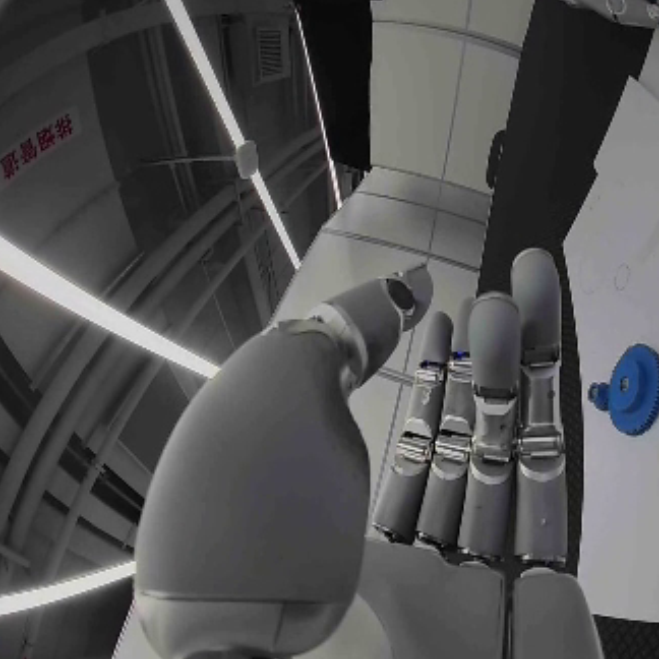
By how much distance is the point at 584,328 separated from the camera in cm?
23.3

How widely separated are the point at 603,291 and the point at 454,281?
1621mm

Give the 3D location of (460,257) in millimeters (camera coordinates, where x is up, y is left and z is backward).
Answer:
(441, -931, -1834)

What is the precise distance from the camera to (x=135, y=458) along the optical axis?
77.70 inches

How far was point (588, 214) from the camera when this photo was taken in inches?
9.94

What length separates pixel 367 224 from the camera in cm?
215.7

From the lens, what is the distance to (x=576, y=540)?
15.7 centimetres

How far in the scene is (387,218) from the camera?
2.161 m

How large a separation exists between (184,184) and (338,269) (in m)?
1.909

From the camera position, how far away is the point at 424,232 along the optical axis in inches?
79.34

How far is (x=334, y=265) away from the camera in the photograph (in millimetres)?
1963

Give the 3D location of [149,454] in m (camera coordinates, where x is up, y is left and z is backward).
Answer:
(-0.845, 1.676, -2.130)

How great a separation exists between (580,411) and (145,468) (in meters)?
2.839

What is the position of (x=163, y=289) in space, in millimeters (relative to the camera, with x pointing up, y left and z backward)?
(288, 1333, -2028)

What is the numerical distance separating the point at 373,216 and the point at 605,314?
7.004 ft

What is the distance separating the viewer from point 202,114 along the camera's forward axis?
8.368 ft

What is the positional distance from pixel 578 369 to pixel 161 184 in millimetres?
3171

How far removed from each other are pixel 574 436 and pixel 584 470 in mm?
42
